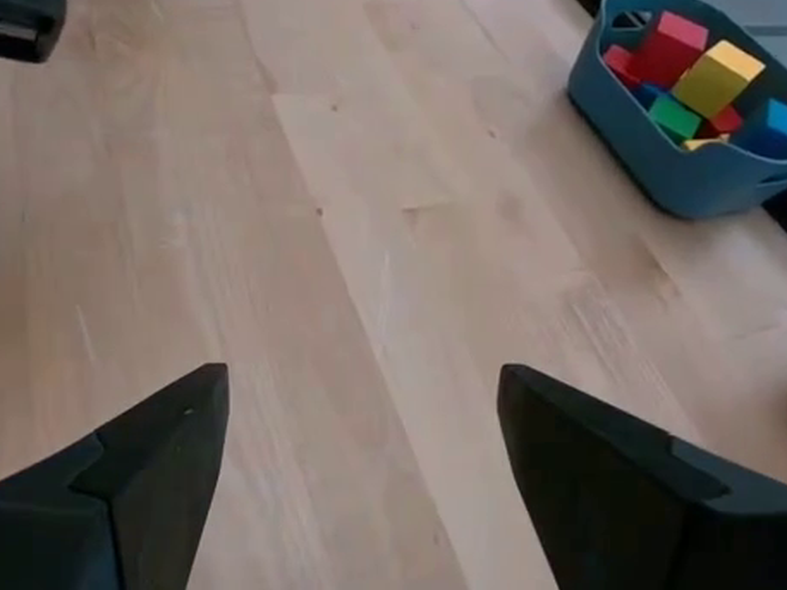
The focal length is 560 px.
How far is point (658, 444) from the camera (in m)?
0.072
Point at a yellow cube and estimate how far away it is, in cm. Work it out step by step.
Location: (725, 69)
Edge pixels: (698, 59), (736, 97)
Apparent size = √((736 − 698)² + (97 − 59)²) = 54 px
Actual size ≈ 3.2 cm
Distance = focal length × actual size / apparent size = 560 × 3.2 / 54 = 33.2 cm
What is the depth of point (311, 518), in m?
0.208
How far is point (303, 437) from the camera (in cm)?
22.4
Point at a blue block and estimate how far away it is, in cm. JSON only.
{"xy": [779, 135], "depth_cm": 30.3}
